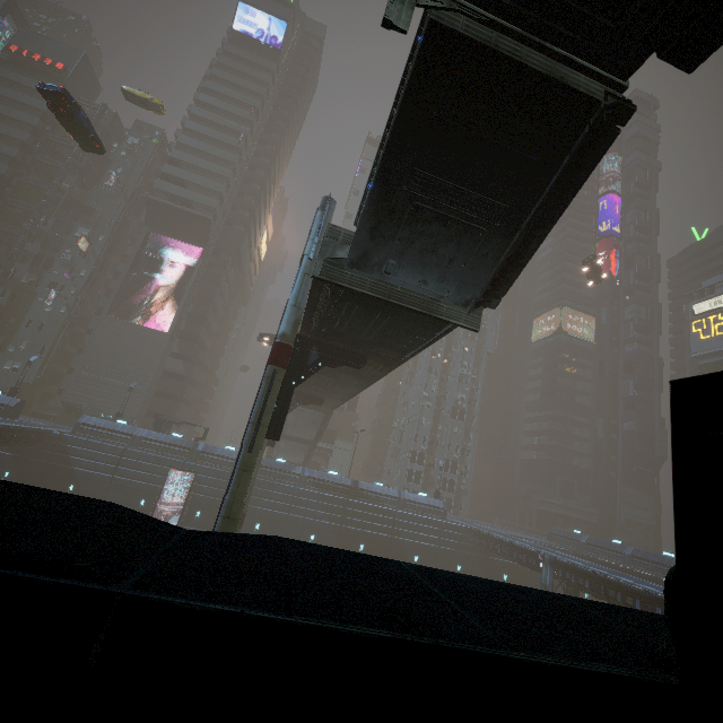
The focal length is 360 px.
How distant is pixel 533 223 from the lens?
380 inches

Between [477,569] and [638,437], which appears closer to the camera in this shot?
[477,569]

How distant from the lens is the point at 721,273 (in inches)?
2606

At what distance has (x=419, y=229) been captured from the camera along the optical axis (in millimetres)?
10109

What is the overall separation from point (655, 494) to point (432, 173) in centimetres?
8228

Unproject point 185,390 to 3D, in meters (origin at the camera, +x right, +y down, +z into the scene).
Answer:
(-25.71, 4.22, 52.91)

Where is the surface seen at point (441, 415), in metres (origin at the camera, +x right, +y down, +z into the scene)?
(13.96, 9.40, 63.34)

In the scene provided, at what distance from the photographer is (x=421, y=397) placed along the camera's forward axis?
2410 inches

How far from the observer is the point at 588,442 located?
68750 millimetres

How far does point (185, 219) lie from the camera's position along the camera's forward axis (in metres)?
53.8

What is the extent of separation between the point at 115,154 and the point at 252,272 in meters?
29.7

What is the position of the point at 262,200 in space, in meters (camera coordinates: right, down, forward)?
(-17.93, -29.20, 65.56)

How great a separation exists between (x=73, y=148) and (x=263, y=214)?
95.2ft

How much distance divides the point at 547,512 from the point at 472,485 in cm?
1826

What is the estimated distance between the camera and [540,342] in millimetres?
78750

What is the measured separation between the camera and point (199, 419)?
229 feet

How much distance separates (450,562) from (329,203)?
4159 cm

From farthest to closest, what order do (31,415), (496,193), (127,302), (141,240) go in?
(127,302) > (141,240) > (31,415) > (496,193)

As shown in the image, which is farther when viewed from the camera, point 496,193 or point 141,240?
point 141,240

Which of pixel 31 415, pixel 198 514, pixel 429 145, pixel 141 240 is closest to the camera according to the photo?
pixel 429 145

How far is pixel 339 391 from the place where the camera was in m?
27.2

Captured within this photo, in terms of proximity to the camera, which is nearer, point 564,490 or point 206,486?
point 206,486

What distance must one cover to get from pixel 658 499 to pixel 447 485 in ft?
134
